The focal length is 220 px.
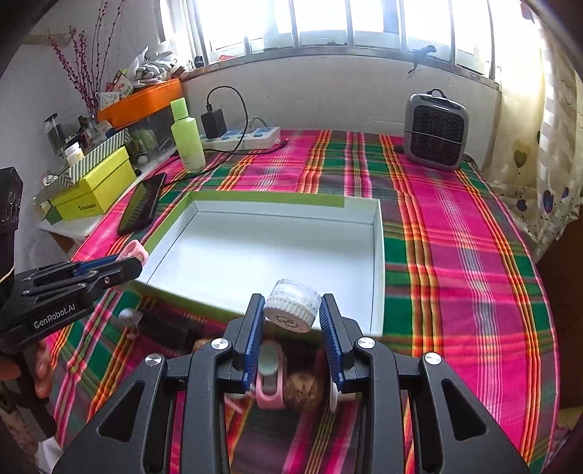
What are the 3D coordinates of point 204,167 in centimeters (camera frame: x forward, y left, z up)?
(41.7, 17.4, 15.8)

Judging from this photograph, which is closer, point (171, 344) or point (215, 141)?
point (171, 344)

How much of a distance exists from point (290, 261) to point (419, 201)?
198mm

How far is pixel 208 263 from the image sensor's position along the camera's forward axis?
0.766ft

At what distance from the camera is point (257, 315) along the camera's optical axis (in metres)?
0.10

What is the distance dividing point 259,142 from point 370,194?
0.27 m

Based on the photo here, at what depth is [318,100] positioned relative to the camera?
0.51 meters

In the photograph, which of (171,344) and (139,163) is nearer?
(171,344)

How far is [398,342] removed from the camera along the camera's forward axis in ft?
0.50

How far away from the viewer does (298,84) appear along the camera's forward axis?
48.8cm

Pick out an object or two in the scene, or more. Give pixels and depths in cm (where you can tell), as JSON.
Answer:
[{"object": "plaid cloth", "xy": [455, 237], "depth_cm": 21.8}, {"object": "power strip", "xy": [247, 136], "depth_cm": 44.1}, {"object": "striped box", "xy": [84, 164]}, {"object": "small heater", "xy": [435, 131], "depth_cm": 28.5}, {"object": "barred window", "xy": [328, 22]}, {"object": "flowered curtain", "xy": [554, 145]}]

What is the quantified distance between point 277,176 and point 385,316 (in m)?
0.26

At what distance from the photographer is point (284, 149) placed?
0.42 m

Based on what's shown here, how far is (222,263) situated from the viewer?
0.761 feet

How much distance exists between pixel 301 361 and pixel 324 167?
0.29 meters

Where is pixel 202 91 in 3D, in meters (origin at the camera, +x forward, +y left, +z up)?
(0.540, 0.271, 0.476)

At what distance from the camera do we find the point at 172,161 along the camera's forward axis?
19.19 inches

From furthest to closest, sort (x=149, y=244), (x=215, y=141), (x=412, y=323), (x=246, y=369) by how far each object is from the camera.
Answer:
(x=215, y=141), (x=149, y=244), (x=412, y=323), (x=246, y=369)
